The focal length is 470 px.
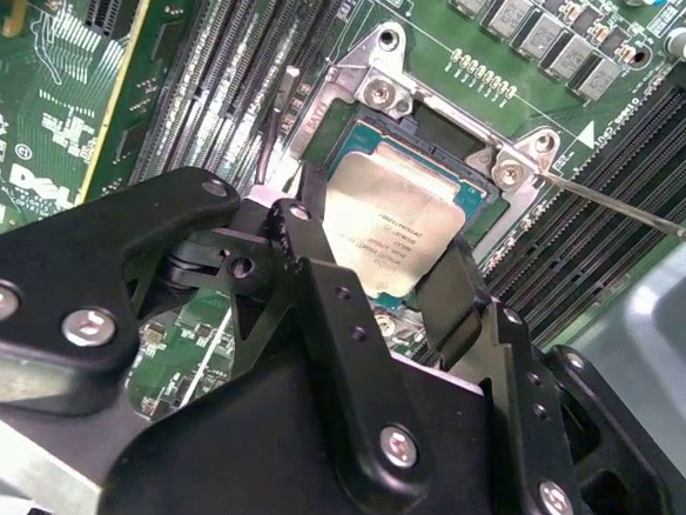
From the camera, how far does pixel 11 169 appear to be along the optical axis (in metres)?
0.153

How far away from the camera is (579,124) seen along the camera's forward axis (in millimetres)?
136

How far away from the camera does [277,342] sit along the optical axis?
0.306 ft

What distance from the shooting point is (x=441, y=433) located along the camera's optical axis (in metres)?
0.077

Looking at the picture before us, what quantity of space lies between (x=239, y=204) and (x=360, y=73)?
0.176 feet

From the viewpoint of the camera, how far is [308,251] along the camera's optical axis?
98mm

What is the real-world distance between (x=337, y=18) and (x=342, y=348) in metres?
0.094

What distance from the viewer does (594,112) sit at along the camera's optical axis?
0.438 ft

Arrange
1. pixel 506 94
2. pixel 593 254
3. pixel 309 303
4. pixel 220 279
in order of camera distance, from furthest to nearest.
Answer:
pixel 593 254
pixel 506 94
pixel 220 279
pixel 309 303

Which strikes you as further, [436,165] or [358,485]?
[436,165]

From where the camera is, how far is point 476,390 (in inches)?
3.65

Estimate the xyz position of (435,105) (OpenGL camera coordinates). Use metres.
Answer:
(0.026, 0.043, -0.131)

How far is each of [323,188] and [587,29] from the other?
8.4 cm

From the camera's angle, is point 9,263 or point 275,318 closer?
point 9,263

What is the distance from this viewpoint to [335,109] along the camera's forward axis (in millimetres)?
136

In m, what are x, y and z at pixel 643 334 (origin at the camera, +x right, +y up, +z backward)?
(0.102, -0.026, -0.156)

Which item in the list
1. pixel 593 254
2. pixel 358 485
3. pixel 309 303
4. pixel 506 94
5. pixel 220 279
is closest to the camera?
pixel 358 485

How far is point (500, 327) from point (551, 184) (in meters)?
0.060

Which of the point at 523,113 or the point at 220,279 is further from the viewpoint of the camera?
the point at 523,113

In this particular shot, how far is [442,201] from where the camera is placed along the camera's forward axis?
5.41 inches

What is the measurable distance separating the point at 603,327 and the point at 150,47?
0.172 meters

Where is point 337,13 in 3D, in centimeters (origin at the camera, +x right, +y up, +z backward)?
(-0.1, 6.6, -12.3)

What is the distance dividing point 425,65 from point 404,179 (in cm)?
3.2
